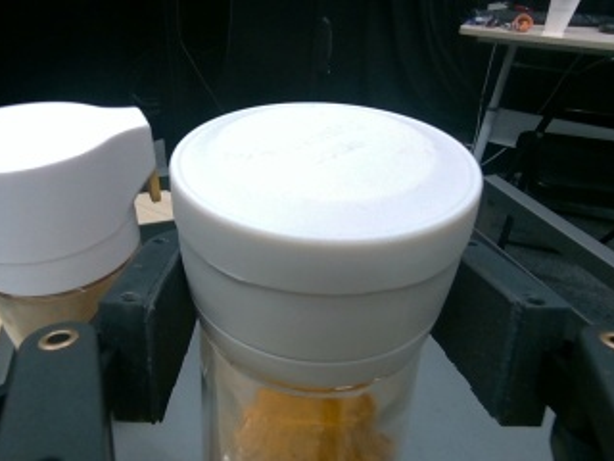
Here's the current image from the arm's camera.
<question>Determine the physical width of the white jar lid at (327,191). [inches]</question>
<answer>1.9 in</answer>
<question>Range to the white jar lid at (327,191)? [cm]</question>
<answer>6.6 cm</answer>
